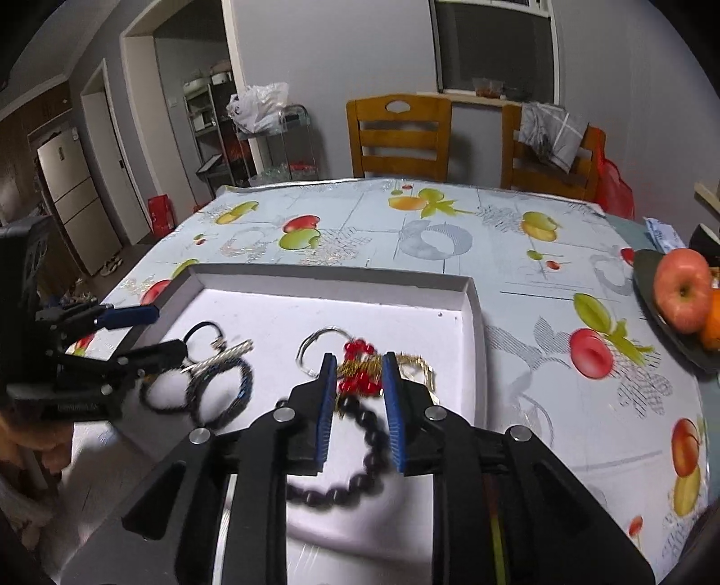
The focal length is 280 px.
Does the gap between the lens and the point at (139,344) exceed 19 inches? no
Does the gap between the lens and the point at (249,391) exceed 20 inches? no
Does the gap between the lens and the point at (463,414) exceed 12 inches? no
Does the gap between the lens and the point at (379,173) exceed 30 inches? yes
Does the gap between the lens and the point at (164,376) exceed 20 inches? no
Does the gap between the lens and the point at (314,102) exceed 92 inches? no
